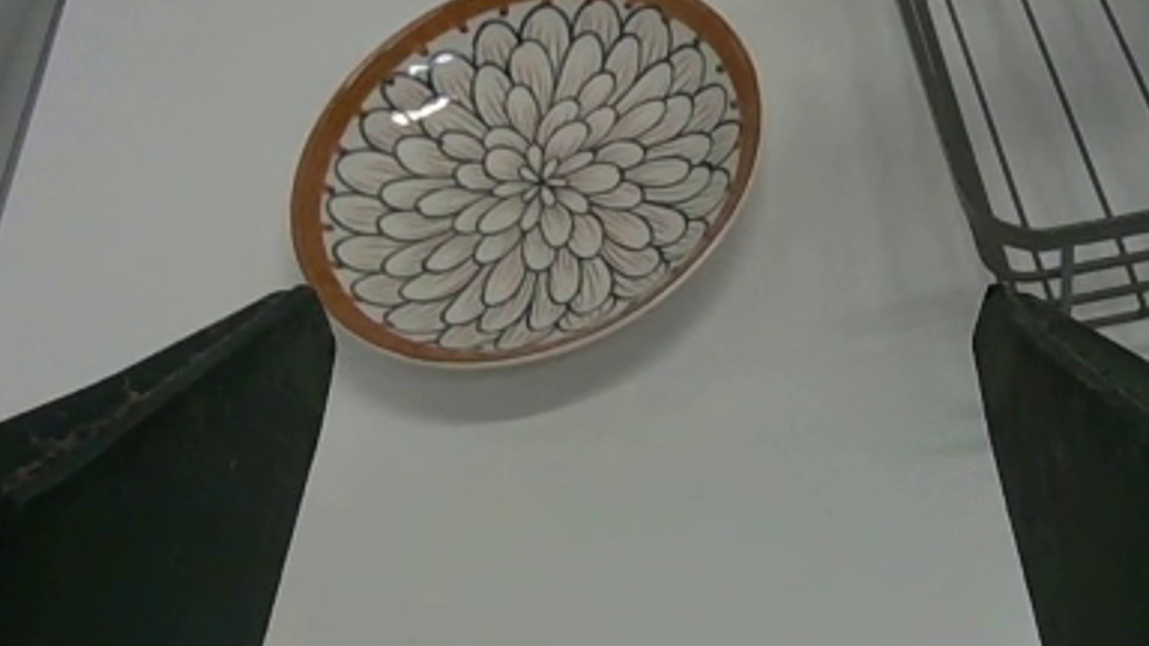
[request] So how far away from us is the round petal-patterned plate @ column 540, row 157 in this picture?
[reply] Roughly 0.523 m
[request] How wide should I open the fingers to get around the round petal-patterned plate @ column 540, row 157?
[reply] Roughly 0.203 m
